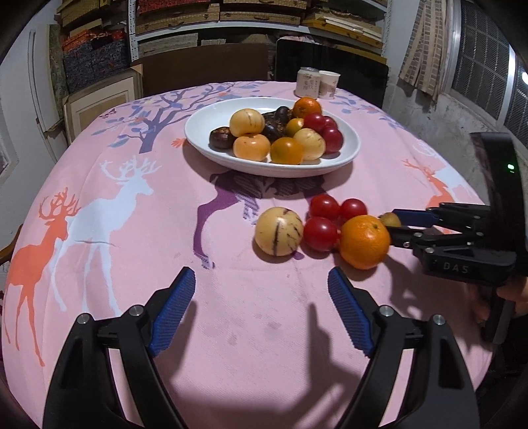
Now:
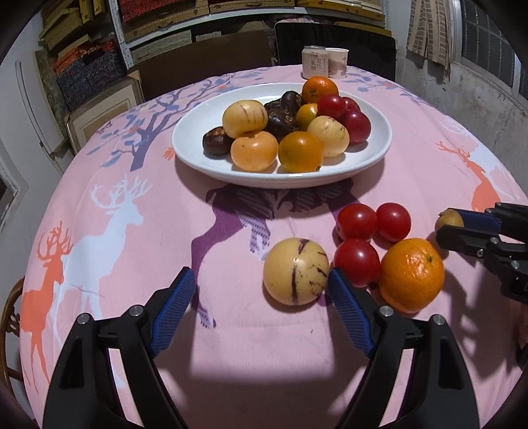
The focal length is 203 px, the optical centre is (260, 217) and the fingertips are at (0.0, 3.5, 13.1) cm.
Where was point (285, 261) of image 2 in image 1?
[272, 218]
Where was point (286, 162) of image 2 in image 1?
[276, 158]
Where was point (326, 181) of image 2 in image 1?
[304, 173]
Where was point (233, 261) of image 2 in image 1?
[229, 223]
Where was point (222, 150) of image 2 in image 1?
[225, 145]
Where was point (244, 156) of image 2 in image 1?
[244, 150]
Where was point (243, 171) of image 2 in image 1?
[243, 159]
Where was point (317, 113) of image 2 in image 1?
[302, 126]
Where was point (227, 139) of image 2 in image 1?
[231, 137]
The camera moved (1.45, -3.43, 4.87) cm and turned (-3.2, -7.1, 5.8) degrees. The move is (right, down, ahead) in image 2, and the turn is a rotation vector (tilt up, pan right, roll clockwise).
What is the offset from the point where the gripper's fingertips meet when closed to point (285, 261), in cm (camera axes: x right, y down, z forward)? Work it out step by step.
Same point in image 1: (272, 218)
Lens distortion: small
With the camera's turn undone = (272, 218) rotated by (3.2, 7.1, -5.8) degrees = (297, 204)
Disparity in y = 204 - 261 = -57 px
Pixels from centre = 204 - 217 = -13 px
Depth = (focal length * move down - pixels from centre * move ahead) / disparity = (203 * (-3.43) - (-13) * 4.87) / (-57) = (-696.29 - (-63.31)) / (-57) = -632.98 / (-57) = 11.1 cm
Right of the camera = (x - centre x) * depth / focal length = (285 - 260) * 11.1 / 203 = 1.4 cm
Down from the camera = (y - centre y) * depth / focal length = (261 - 217) * 11.1 / 203 = 2.4 cm
From the fingertips = (right, down, depth) - fingertips = (1.4, 2.4, 11.1) - (0.0, 3.5, 13.1) = (1.4, -1.1, -2.0) cm
Is that point where the fingertips would close? maybe
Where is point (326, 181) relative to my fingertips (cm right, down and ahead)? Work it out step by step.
Same point in image 1: (304, 173)
Lens distortion: small
With the camera's turn undone = (304, 173) rotated by (3.2, 7.1, -5.8) degrees = (326, 153)
Disparity in y = 153 - 181 = -28 px
Pixels from centre = 153 - 217 = -64 px
Depth = (focal length * move down - pixels from centre * move ahead) / disparity = (203 * (-3.43) - (-64) * 4.87) / (-28) = (-696.29 - (-311.68)) / (-28) = -384.61 / (-28) = 13.7 cm
Right of the camera ≈ 4.7 cm
Down from the camera ≈ -2.6 cm
From the fingertips = (right, down, depth) - fingertips = (4.7, -2.6, 13.7) - (0.0, 3.5, 13.1) = (4.7, -6.1, 0.6) cm
Is that point where the fingertips would close? no
